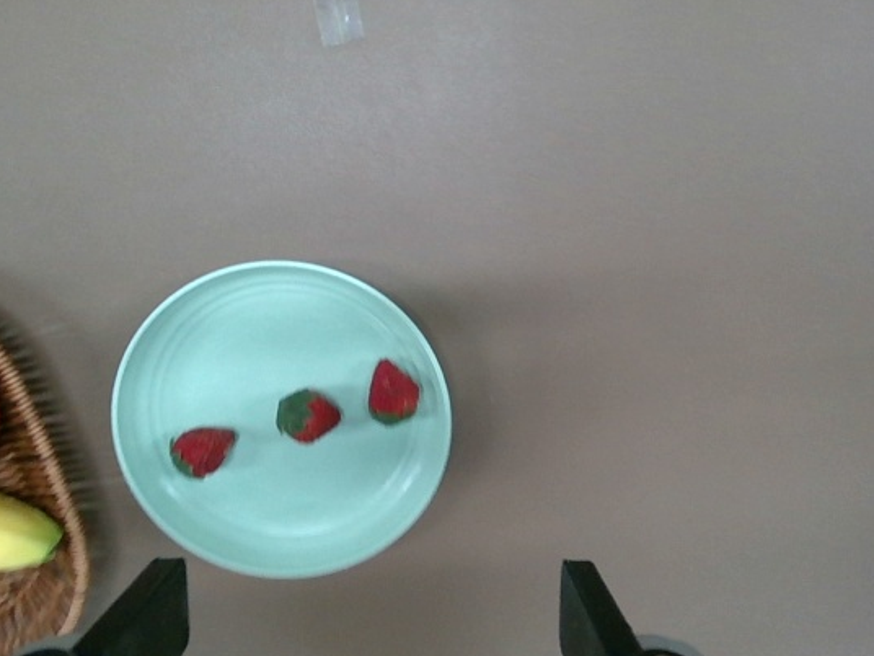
Input: Hmm, which would you say is smaller in real life, the small red strawberry seen at (x=307, y=413) or the round pale mint-green plate seen at (x=256, y=332)? Format: JSON
Output: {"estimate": "small red strawberry"}
Input: The round pale mint-green plate seen at (x=256, y=332) needs to end up where the small pale scrap seen at (x=336, y=5) is; how far left/right, up/down and forward/back should it go by the camera's axes? (in cm) Use signs: + is right and down and forward. Format: JSON
Output: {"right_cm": 5.2, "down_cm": -17.9, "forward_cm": -3.5}
Input: To drag the small pale scrap across to the small red strawberry seen at (x=307, y=413), does it go up or down in the image? Format: JSON
Output: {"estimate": "down"}
